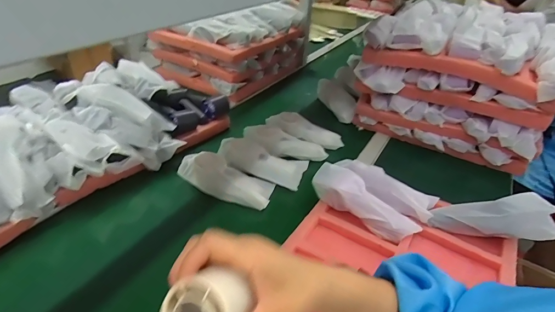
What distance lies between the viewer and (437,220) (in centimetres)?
56.5

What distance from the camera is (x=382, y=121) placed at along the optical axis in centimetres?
85.9

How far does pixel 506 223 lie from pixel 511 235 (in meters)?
0.029

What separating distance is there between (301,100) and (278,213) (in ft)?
1.675

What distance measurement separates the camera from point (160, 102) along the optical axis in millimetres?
850

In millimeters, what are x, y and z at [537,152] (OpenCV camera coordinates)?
(588, -8, 721)

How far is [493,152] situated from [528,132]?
8.8 cm

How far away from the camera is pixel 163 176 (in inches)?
29.04

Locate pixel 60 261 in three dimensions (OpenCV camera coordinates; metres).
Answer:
(-0.406, 0.199, 0.623)

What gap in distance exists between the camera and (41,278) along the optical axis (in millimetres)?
600

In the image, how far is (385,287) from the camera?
1.096 feet

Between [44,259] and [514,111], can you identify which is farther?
[514,111]

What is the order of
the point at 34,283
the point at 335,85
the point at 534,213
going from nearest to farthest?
the point at 534,213
the point at 34,283
the point at 335,85

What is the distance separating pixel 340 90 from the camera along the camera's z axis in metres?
1.010

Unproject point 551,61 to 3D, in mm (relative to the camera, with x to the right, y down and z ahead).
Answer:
(567, -196, 659)

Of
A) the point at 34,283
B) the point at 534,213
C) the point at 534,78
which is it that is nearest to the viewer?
the point at 534,213

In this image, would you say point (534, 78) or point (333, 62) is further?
point (333, 62)

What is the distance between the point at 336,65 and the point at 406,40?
2.064ft

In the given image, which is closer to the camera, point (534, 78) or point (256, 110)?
point (534, 78)

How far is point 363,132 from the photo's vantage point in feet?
3.116

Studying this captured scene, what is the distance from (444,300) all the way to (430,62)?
55.9 centimetres

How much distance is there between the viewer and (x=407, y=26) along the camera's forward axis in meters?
0.688

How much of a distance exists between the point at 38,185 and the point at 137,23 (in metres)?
0.809
